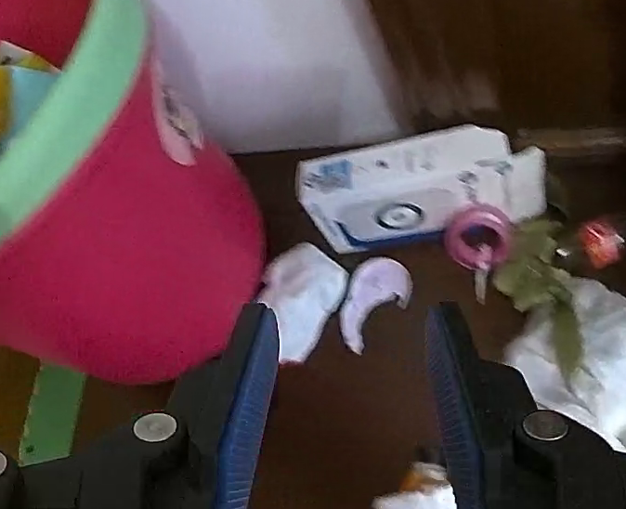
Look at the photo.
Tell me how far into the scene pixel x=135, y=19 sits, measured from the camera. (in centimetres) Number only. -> 25.1
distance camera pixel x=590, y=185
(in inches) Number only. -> 14.3
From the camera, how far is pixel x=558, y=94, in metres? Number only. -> 0.326
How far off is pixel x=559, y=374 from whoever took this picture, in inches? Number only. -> 11.9
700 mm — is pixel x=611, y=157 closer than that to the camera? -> Yep.
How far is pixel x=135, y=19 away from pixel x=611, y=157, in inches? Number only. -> 12.5
